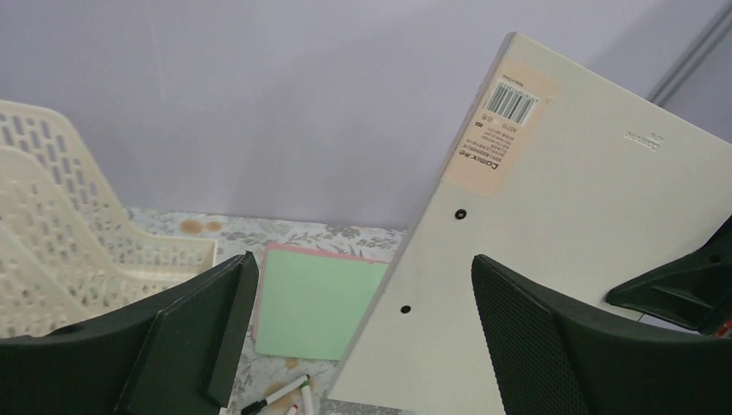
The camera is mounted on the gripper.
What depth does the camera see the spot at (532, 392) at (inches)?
3.7

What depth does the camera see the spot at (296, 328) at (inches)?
24.0

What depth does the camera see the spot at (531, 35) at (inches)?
25.2

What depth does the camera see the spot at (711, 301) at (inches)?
11.6

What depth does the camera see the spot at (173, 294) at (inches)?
3.9

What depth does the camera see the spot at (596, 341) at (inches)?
2.7

